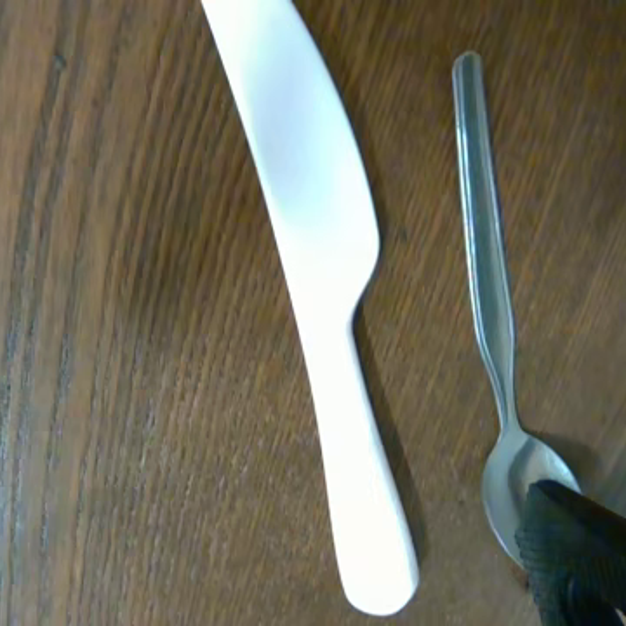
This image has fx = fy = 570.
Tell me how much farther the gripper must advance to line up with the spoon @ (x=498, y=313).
57 mm
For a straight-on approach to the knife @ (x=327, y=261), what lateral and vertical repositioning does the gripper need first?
16 mm right and 27 mm up
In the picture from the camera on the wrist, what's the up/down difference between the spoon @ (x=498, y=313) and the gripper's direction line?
10 mm up
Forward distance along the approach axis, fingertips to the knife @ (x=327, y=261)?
50 mm
